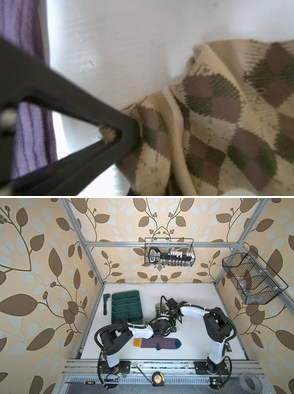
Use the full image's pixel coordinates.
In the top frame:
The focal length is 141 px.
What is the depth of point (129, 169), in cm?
8.2
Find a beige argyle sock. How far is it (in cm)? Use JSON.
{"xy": [253, 122], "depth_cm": 8.5}
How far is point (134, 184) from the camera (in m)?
0.076
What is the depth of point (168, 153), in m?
0.080
